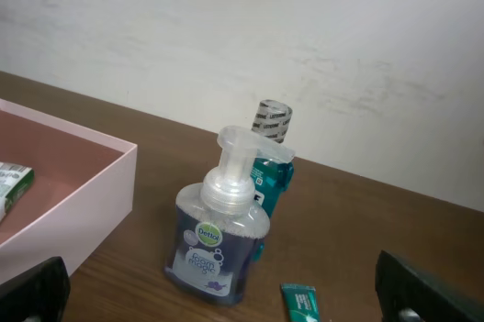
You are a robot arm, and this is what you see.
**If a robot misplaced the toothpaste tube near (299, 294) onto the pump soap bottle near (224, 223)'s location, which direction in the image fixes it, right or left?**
right

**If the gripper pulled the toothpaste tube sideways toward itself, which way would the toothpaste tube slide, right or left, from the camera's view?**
left

